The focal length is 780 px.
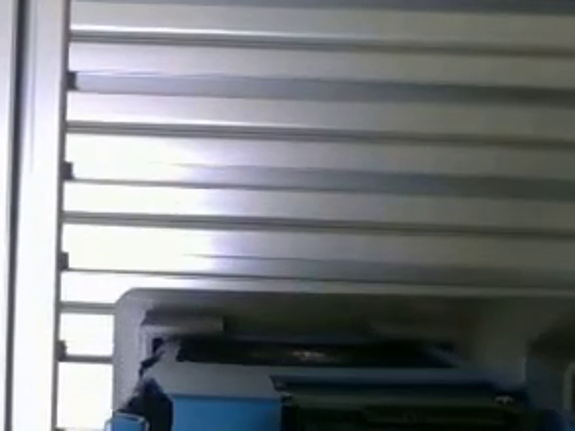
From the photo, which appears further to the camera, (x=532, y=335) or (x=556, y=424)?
(x=532, y=335)

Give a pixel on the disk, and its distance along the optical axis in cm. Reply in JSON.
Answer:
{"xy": [392, 424], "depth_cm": 19.3}

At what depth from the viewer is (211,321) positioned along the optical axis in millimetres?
327

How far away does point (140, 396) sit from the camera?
0.195 m

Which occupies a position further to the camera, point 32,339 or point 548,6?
point 548,6

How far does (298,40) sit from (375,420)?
201 mm

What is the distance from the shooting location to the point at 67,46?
0.343 meters

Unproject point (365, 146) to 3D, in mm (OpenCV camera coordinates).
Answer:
(33, -30, 350)

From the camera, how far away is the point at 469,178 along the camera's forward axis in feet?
1.162

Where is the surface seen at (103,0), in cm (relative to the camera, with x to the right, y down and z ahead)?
(-8.2, -9.5, 34.2)

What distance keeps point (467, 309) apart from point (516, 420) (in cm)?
15.3

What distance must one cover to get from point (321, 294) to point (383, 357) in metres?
0.055

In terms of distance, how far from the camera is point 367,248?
349 mm

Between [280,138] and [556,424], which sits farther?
[280,138]

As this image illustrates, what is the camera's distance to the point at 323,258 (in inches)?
13.68

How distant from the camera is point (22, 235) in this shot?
0.336 metres

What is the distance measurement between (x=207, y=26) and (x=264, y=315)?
0.425ft

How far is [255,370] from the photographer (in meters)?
0.226
